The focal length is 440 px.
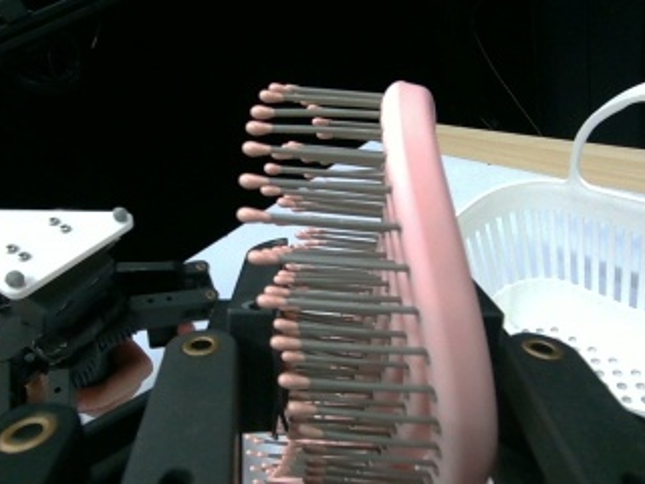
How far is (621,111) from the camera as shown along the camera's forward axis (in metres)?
1.141

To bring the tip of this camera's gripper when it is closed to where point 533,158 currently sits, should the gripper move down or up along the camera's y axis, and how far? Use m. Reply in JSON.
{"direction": "up", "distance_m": 0.094}

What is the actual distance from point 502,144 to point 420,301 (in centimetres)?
49.9

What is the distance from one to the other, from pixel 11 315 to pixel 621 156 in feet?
1.614

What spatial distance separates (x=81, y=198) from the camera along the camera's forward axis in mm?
936

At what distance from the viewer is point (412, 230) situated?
0.073 meters

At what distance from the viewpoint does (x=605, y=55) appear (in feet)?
3.595

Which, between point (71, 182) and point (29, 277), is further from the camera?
point (71, 182)

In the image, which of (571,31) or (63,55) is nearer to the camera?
(63,55)

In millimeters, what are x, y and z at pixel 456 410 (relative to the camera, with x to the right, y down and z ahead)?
(20, 25, 65)

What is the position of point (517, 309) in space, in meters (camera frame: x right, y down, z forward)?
(0.124, 0.043, 0.285)

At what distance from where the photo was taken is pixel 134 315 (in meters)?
0.232

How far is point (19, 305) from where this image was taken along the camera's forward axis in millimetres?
191

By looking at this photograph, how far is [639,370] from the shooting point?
241mm

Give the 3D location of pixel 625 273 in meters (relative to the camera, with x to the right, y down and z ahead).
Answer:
(0.159, 0.016, 0.236)

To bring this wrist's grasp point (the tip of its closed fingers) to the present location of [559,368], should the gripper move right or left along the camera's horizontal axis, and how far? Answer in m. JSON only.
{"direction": "right", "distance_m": 0.034}

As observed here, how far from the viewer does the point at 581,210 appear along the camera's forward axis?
23.6 cm

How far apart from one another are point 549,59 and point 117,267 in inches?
50.87

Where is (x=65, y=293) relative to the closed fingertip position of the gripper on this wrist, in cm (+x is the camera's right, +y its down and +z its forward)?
(-12.5, 1.8, 8.8)

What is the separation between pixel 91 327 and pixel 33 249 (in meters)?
0.054

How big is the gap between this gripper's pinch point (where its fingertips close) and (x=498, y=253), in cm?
19.0

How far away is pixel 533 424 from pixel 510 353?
1.3cm

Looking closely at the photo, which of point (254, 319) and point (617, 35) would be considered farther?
point (617, 35)

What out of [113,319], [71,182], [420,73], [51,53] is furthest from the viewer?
[420,73]

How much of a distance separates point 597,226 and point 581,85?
116.1 cm

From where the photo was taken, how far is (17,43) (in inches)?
29.86

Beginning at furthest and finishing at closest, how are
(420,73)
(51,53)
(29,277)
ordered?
(420,73)
(51,53)
(29,277)
